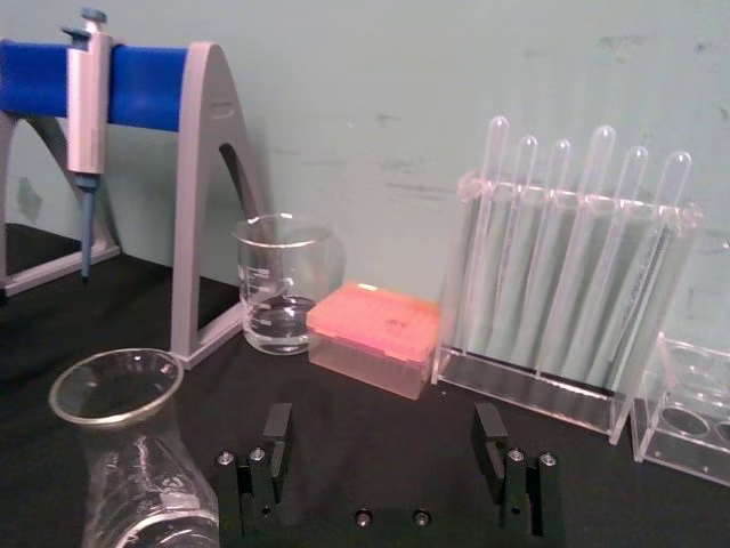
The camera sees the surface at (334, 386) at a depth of 39.8 centimetres.
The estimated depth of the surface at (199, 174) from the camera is 37.3 centimetres.
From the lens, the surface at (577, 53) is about 32.3 centimetres away.
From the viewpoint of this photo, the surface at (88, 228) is 41.6 centimetres away.
